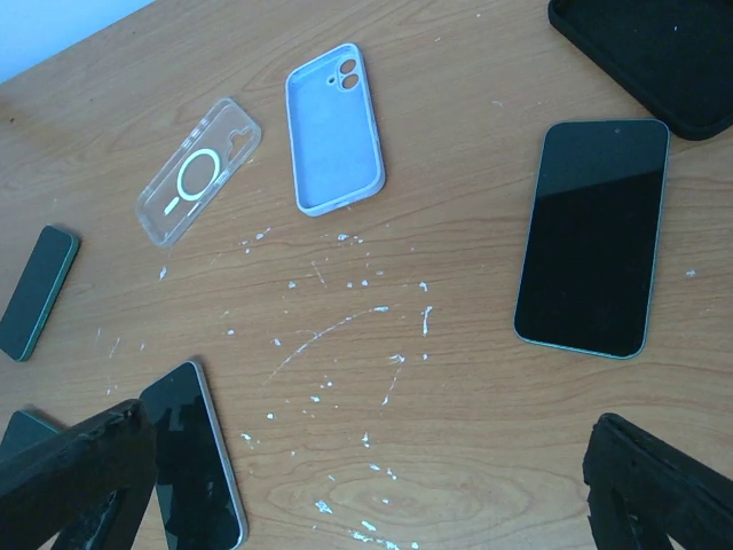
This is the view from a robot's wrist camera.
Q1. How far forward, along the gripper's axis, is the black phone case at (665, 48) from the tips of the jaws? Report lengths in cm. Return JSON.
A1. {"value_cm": 24.6}

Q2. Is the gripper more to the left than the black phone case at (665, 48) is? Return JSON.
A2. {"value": true}

